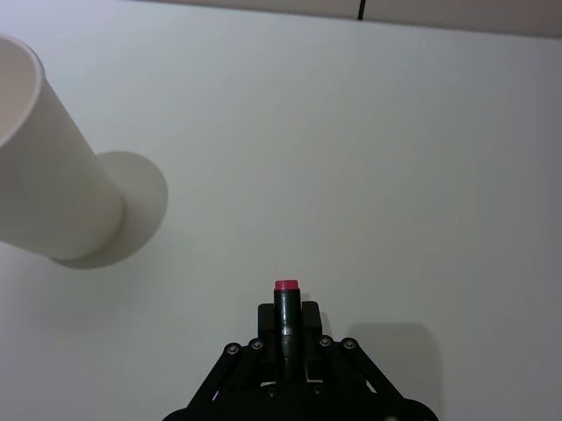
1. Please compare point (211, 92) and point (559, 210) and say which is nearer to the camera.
point (559, 210)
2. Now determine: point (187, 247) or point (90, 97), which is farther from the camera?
point (90, 97)
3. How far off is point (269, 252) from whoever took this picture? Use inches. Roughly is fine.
9
